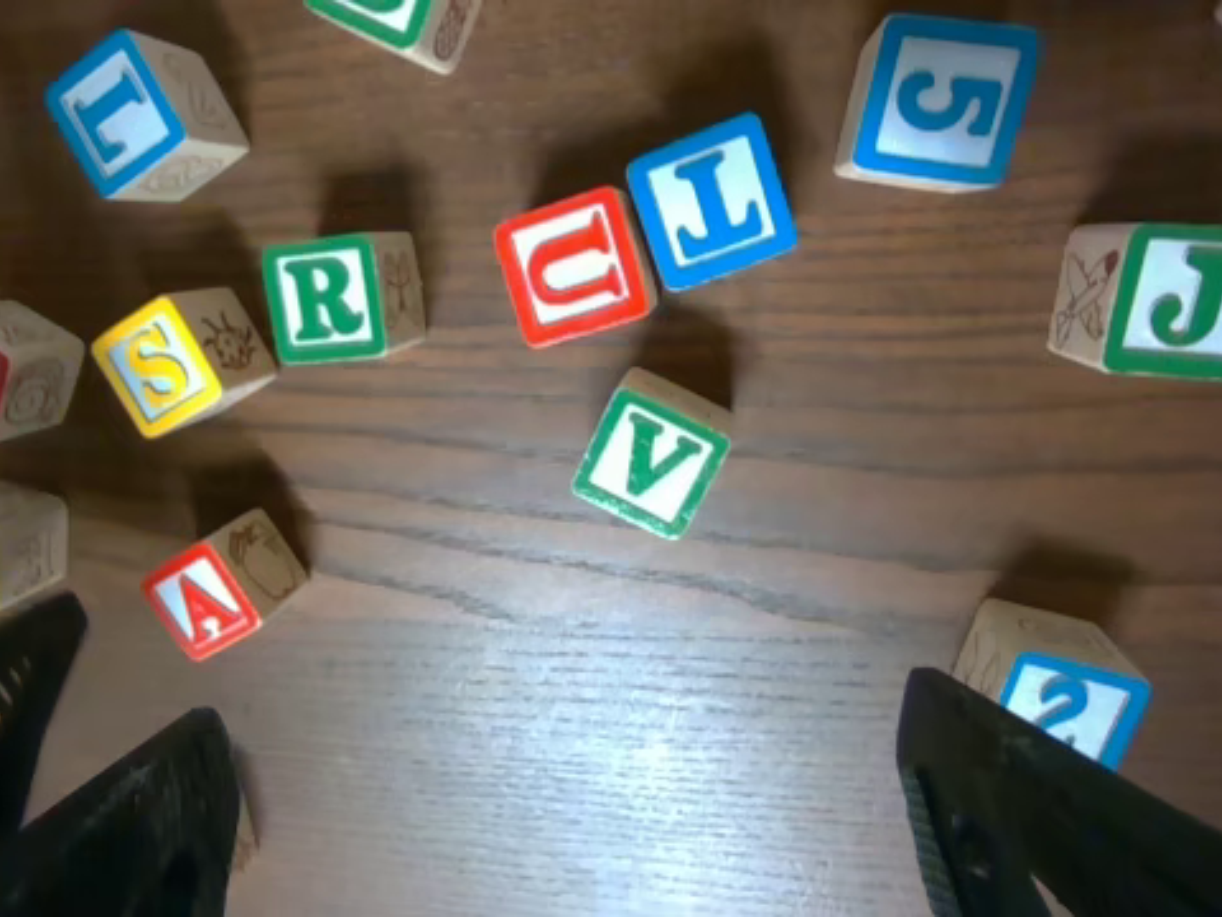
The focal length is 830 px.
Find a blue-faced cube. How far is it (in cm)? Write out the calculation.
Pixel: (148, 126)
Edges: (81, 161), (210, 75)
Apparent size = sqrt((210 - 81)**2 + (161 - 75)**2) = 155 px
Actual size ~ 4.0 cm
Depth = focal length * actual size / apparent size = 830 * 4.0 / 155 = 21.4 cm
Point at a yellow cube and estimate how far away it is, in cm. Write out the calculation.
Pixel: (182, 357)
Edges: (120, 397), (249, 319)
Apparent size = sqrt((249 - 120)**2 + (397 - 319)**2) = 151 px
Actual size ~ 4.0 cm
Depth = focal length * actual size / apparent size = 830 * 4.0 / 151 = 22.0 cm
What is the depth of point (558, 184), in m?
0.214
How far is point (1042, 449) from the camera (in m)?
0.206
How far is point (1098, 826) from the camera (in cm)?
6.0
